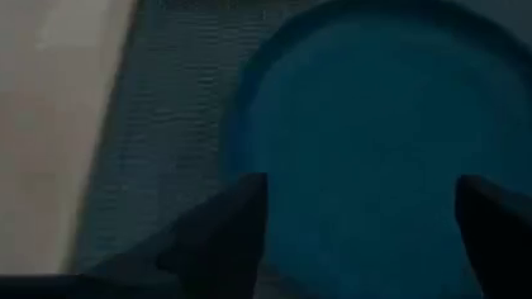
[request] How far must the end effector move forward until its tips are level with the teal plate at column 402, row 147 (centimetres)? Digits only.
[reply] 13.0
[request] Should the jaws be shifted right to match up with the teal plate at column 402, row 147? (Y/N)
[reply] Y
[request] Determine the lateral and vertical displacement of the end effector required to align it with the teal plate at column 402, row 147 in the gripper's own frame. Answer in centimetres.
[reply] 3.8 to the right / 4.8 down
